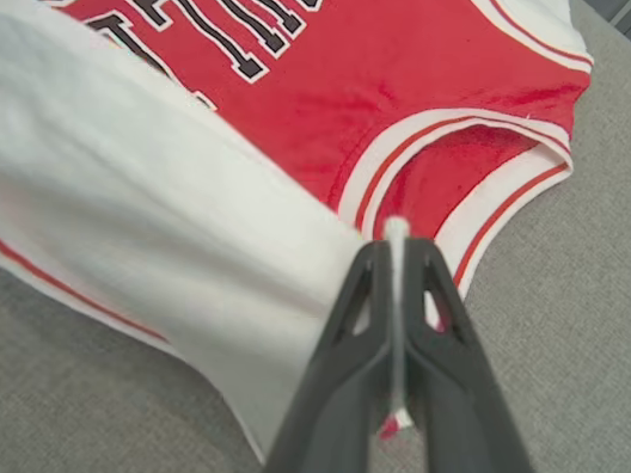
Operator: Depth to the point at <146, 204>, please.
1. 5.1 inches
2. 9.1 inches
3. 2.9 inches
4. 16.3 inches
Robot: 1.
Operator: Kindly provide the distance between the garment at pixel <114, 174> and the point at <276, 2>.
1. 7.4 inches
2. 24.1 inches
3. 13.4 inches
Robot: 1.
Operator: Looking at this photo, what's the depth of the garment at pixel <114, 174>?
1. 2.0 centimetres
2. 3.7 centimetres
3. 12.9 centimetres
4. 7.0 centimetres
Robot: 3.
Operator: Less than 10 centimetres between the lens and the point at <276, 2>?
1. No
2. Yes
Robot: 1.
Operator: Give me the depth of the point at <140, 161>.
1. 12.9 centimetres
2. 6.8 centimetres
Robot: 1.
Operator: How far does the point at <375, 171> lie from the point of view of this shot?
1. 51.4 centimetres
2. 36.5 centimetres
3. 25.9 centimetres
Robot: 3.
